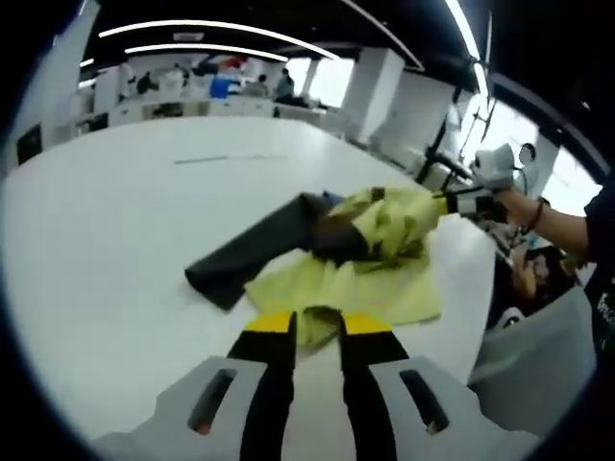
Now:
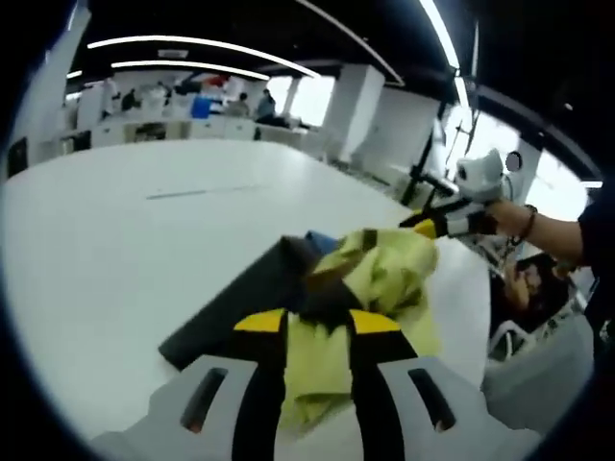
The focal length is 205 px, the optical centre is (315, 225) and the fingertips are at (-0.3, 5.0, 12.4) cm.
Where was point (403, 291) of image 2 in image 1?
[404, 237]
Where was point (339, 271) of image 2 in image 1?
[349, 215]
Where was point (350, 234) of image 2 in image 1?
[360, 191]
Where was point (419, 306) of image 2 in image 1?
[421, 260]
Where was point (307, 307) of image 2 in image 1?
[320, 244]
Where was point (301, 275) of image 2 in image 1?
[314, 221]
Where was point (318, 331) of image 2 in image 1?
[327, 267]
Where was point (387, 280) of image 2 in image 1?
[390, 226]
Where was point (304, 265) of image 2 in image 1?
[318, 213]
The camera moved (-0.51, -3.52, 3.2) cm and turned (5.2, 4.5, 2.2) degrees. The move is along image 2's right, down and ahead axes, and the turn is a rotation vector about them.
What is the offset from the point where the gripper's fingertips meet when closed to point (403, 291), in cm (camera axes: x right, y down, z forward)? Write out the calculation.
Same point in image 1: (404, 237)
Lens distortion: too large to triangulate
Estimated depth ≈ 18.6 cm
Right of the camera ≈ 8.9 cm
Down from the camera ≈ 6.7 cm
From the fingertips = (right, down, depth) - fingertips = (8.9, 6.7, 18.6) - (-0.3, 5.0, 12.4) = (9.2, 1.7, 6.2) cm
Between the fingers? no
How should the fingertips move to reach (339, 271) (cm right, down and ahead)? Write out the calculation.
Same point in image 1: (349, 215)
Lens distortion: small
With the camera's turn undone = (349, 215) rotated by (-5.2, -4.5, -2.2) degrees = (333, 233)
Shift in y = 233 - 271 = -38 px
Pixels from centre = 233 - 225 = 8 px
Depth = (focal length × move down - pixels from centre × move ahead) / shift = (205 × (-3.52) - 8 × 3.2) / (-38) = (-721.6 - 25.6) / (-38) = -747.2 / (-38) = 19.7 cm
Right of the camera = (x - centre x) × depth / focal length = (339 - 315) × 19.7 / 205 = 2.3 cm
Down from the camera = (y - centre y) × depth / focal length = (271 - 225) × 19.7 / 205 = 4.4 cm
From the fingertips = (right, down, depth) - fingertips = (2.3, 4.4, 19.7) - (-0.3, 5.0, 12.4) = (2.6, -0.6, 7.3) cm
Between the fingers? no
